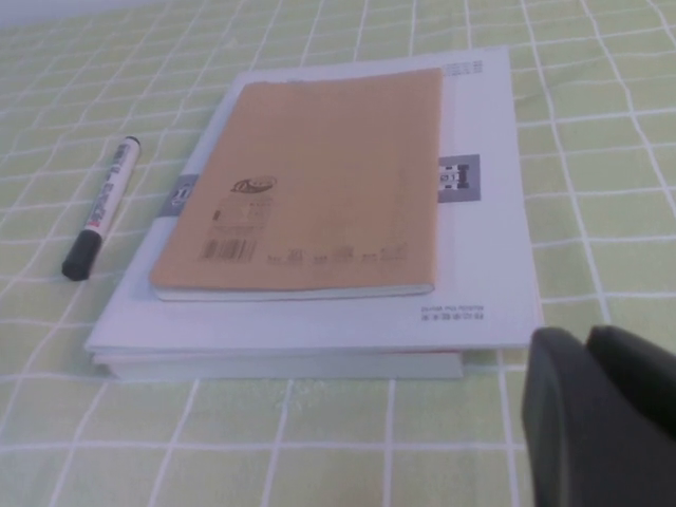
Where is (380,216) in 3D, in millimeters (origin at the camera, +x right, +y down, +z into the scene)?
(26, -23, 326)

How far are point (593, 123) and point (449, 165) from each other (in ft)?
0.360

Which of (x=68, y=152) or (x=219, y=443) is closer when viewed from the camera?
(x=219, y=443)

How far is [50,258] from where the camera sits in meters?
0.406

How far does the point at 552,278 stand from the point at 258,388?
150 millimetres

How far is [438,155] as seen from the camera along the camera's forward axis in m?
0.365

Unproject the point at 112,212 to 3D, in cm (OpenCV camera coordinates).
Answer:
(-14.2, -3.1, 41.8)

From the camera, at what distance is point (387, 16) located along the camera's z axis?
588 millimetres

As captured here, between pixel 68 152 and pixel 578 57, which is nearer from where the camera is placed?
pixel 578 57

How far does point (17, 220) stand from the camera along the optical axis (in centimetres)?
44.8

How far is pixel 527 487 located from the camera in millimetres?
234

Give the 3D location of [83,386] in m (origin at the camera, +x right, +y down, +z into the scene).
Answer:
(-0.121, 0.062, 0.316)

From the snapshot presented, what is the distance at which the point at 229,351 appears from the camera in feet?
0.942

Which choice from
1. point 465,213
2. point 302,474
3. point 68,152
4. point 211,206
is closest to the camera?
point 302,474

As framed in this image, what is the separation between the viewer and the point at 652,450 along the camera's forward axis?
0.080m

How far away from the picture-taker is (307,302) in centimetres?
29.7

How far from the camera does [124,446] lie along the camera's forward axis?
0.931 ft

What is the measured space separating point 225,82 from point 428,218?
0.299 m

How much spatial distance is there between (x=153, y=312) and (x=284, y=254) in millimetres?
70

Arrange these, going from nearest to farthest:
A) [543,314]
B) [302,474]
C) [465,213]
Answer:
[302,474]
[543,314]
[465,213]

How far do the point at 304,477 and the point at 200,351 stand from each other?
0.076 meters

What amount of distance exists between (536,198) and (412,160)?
71 millimetres

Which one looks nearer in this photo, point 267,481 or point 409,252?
point 267,481
